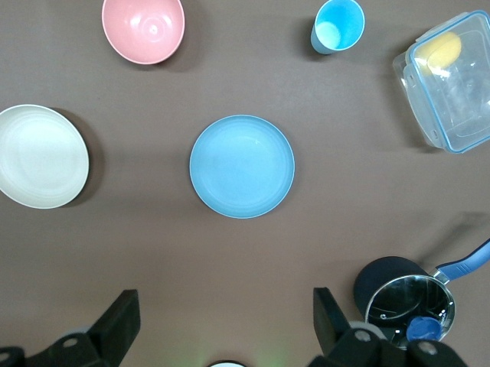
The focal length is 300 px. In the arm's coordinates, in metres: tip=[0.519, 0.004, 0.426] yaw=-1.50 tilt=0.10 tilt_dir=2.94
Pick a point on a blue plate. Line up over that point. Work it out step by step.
Blue plate: pixel (242, 158)
Going straight down, the gripper lands at: (245, 169)
Gap right in the picture ≈ -0.004 m
Gap up in the picture ≈ 0.021 m
Picture right, in the arm's axes = (cos(yaw), sin(yaw)) = (cos(-1.50), sin(-1.50)) = (0.071, -0.997)
Picture up, in the arm's axes = (-sin(yaw), cos(yaw)) = (0.997, 0.071)
Move = gap right × picture right + gap up × picture up = -0.004 × (0.071, -0.997) + 0.021 × (0.997, 0.071) = (0.021, 0.005) m
New position = tip + move = (0.519, 0.004) + (0.021, 0.005) = (0.540, 0.009) m
Distance to move = √(0.021² + 0.005²) = 0.022 m
Lined up already (within 0.02 m)? 0.022 ≥ 0.02, so no
